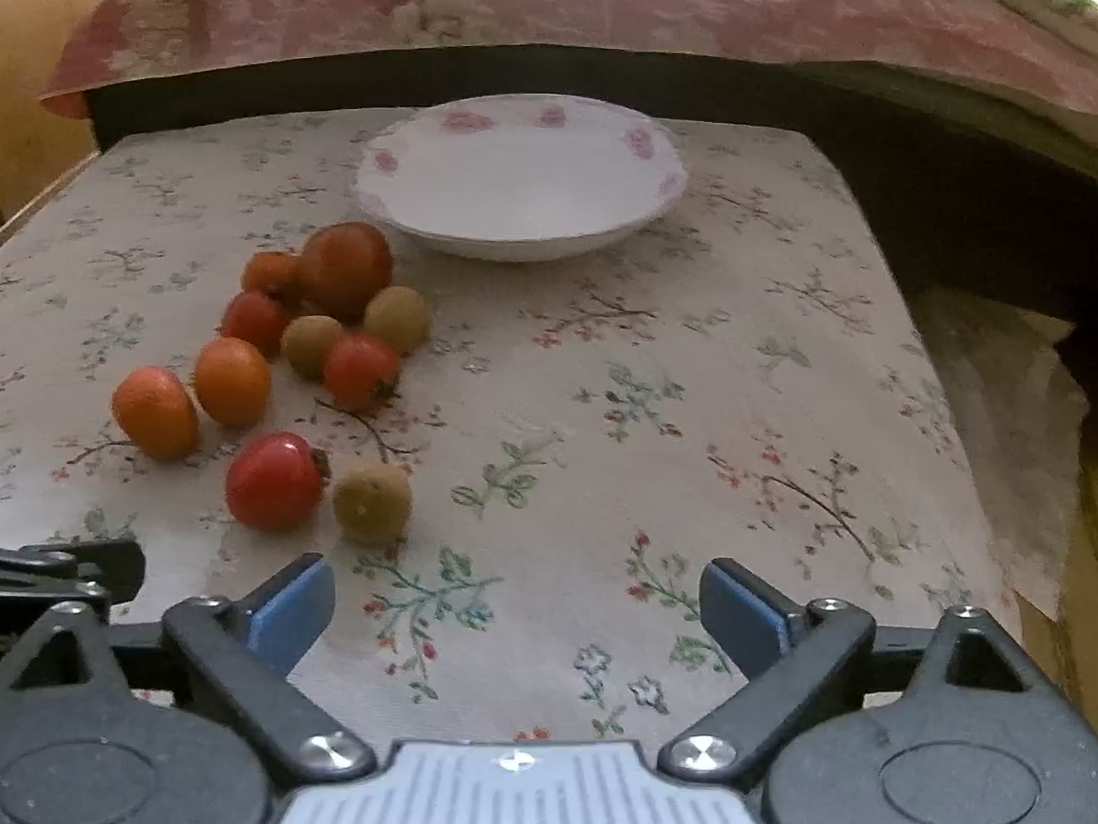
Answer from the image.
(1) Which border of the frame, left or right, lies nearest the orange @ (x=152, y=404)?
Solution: left
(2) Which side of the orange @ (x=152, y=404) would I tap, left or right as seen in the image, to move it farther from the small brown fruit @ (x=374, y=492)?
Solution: right
